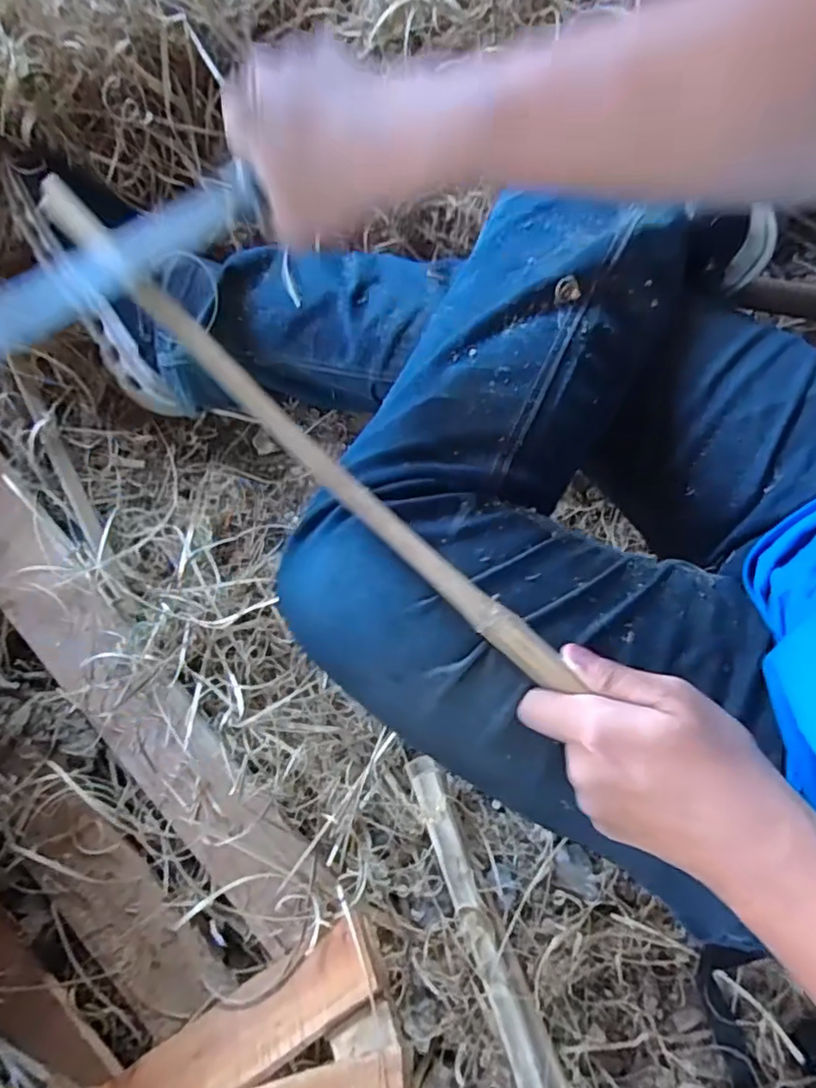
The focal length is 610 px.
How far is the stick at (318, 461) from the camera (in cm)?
32.3
